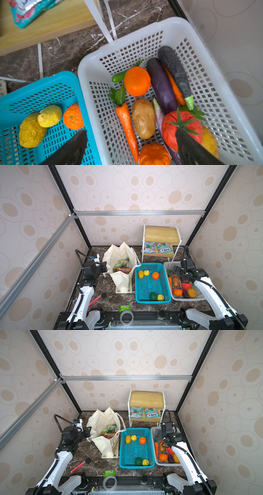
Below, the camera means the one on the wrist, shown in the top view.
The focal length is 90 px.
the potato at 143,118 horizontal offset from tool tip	Right 0.031m
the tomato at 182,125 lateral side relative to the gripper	Right
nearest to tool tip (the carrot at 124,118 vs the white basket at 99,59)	The carrot
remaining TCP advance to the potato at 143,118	0.094m
